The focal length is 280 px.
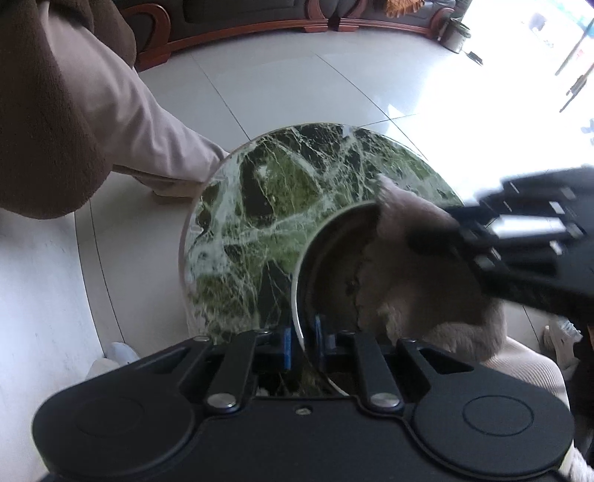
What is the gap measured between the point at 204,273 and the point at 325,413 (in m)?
0.160

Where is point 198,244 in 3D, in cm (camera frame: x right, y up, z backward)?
(-8.1, 0.9, -20.2)

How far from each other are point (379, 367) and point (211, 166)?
675 mm

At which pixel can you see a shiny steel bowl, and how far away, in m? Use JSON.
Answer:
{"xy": [327, 259], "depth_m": 0.142}

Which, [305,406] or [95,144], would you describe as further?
[95,144]

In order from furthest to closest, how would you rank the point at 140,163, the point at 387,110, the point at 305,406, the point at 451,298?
the point at 387,110 > the point at 140,163 > the point at 451,298 > the point at 305,406

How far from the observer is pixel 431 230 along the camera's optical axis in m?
0.158

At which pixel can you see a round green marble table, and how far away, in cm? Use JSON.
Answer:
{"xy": [281, 193], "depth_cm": 23.2}

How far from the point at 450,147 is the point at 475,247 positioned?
44.06 inches

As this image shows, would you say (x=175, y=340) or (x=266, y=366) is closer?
(x=266, y=366)

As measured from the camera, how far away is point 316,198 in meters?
0.235

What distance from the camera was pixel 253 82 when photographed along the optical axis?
0.986m

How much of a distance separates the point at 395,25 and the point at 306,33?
2.242ft

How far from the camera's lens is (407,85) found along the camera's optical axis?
1.143 meters

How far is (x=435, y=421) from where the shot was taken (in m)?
0.050

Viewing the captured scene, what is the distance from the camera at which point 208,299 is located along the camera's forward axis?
18.7 cm

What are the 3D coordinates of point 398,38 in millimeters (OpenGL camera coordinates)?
(659, 1531, -1421)

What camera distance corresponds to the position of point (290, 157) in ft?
0.814

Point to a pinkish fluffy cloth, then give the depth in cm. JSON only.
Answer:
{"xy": [419, 267], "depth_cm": 16.1}

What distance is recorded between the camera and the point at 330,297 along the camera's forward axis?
0.467ft
